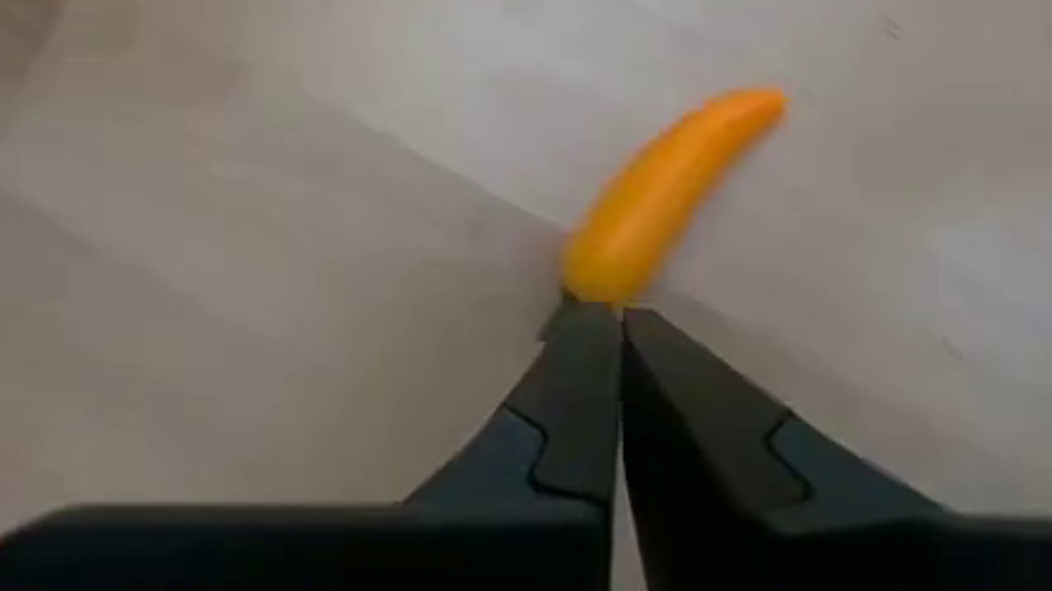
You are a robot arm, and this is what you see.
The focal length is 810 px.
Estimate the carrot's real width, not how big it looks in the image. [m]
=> 0.014 m
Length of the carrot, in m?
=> 0.050 m
